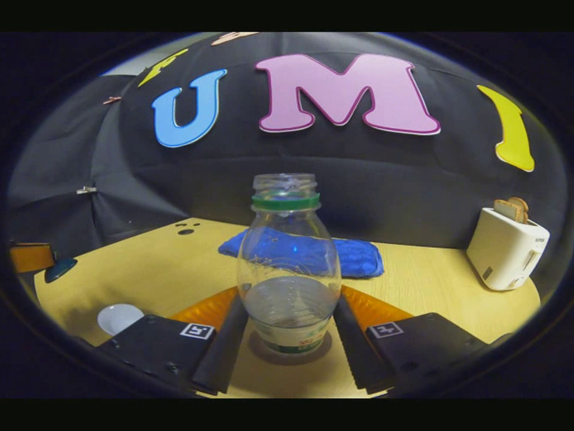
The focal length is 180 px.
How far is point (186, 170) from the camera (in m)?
0.506
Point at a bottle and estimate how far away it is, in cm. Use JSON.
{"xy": [289, 271], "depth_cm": 9.5}
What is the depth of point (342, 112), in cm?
29.1
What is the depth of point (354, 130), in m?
0.310
